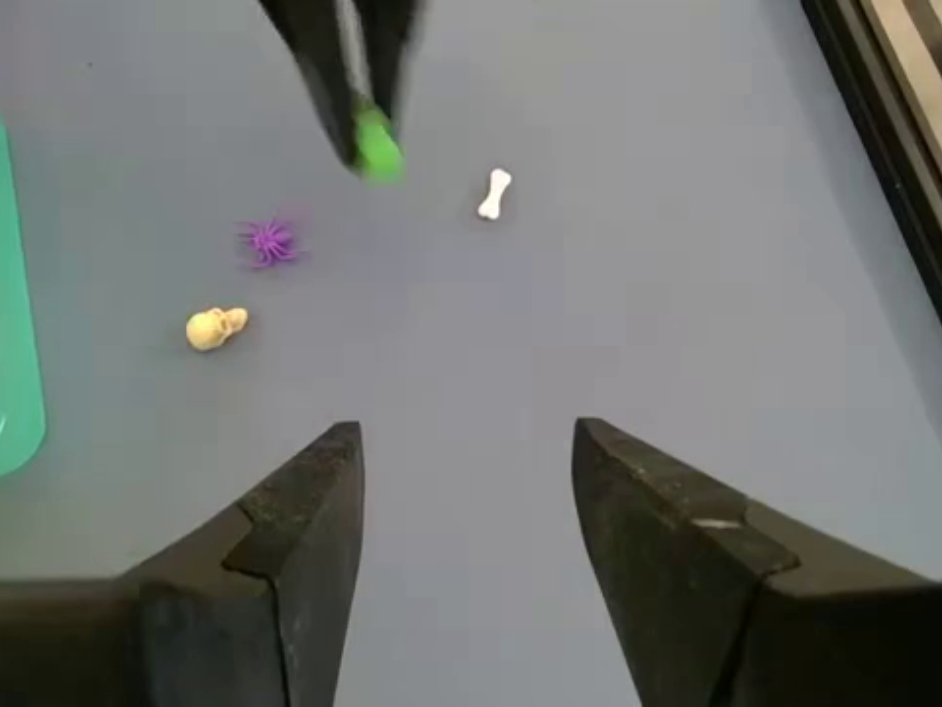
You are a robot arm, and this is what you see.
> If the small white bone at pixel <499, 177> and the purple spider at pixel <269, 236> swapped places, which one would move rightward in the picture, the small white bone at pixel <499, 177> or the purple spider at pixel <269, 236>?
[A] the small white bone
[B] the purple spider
B
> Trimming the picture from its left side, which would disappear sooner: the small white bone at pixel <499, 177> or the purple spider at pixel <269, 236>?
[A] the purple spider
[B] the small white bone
A
